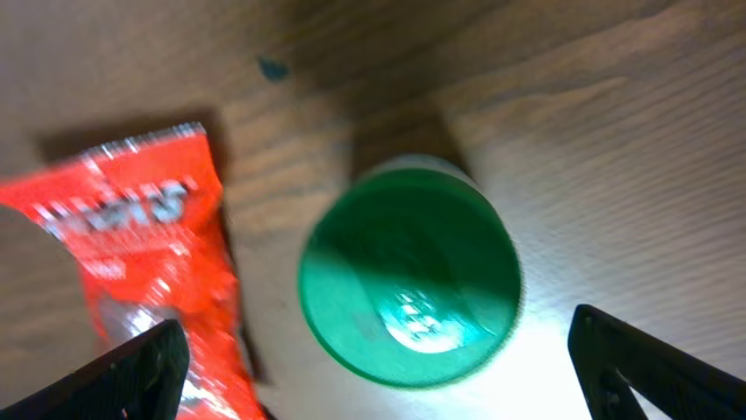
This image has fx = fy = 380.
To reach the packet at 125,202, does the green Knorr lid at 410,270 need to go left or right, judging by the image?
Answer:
Left.
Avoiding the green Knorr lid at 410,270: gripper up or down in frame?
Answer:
Down.
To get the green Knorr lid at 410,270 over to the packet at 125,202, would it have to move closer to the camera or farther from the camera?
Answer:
Farther.
